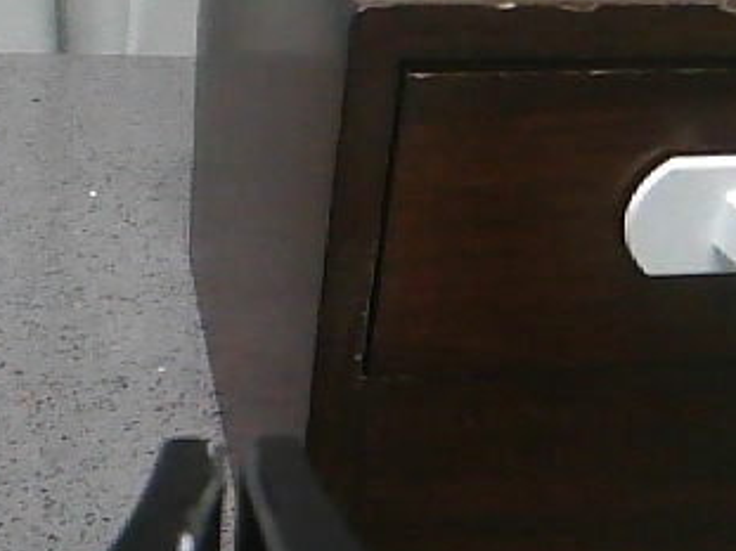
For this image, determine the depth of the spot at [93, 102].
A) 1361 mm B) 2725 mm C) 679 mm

C) 679 mm

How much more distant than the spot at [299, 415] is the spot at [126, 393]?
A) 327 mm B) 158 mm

B) 158 mm

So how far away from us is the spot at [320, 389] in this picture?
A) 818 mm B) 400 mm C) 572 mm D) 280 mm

D) 280 mm

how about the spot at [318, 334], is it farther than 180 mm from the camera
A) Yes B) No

A) Yes

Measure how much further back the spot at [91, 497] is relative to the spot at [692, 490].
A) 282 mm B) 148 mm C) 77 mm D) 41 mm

C) 77 mm

